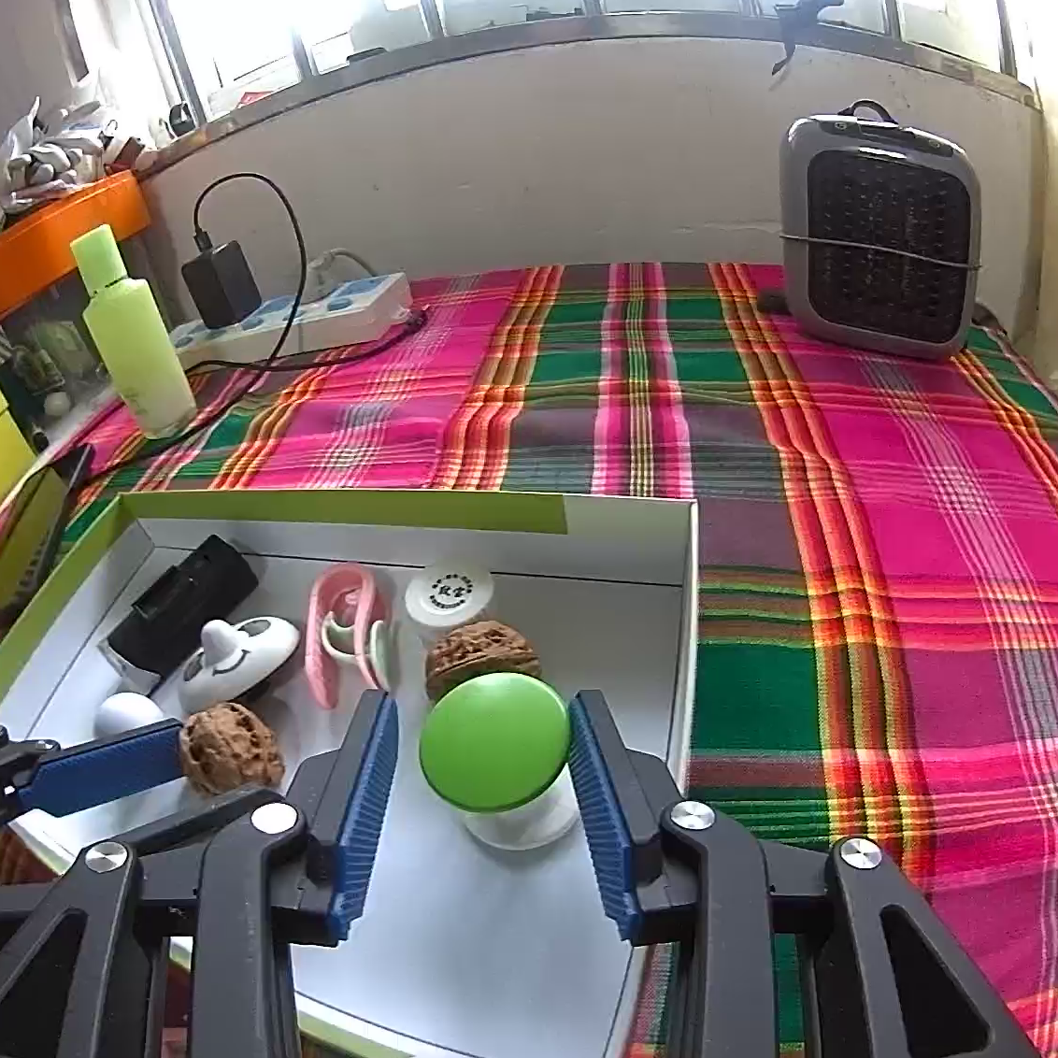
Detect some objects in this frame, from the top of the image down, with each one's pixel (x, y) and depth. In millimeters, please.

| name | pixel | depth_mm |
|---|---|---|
| gray portable heater | [881, 216] | 195 |
| white power strip | [362, 309] | 355 |
| light green bottle | [125, 324] | 294 |
| white round cap | [446, 595] | 165 |
| pink plastic clip | [348, 596] | 176 |
| white spinning top | [231, 660] | 159 |

